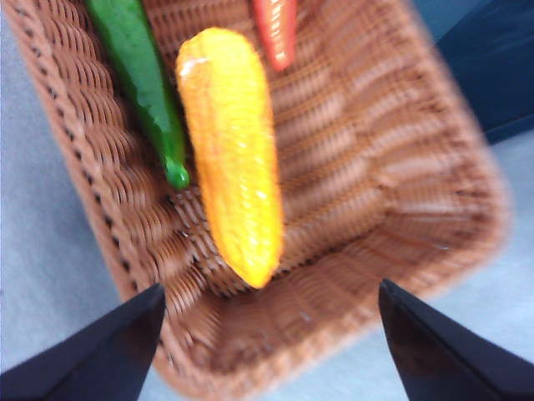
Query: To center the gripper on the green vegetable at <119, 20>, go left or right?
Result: Left
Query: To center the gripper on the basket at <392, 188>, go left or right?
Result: Right
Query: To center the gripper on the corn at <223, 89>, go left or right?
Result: Left
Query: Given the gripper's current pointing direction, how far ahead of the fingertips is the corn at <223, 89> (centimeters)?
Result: 9.6 cm
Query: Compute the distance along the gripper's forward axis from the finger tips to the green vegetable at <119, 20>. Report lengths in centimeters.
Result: 13.1 cm
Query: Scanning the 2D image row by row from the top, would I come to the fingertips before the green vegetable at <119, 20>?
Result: No
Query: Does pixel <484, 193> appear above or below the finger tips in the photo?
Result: Above
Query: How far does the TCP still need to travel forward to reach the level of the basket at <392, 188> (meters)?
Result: 0.127 m
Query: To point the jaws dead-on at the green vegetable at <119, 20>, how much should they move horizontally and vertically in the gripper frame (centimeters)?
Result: Left 8.7 cm, then up 9.1 cm
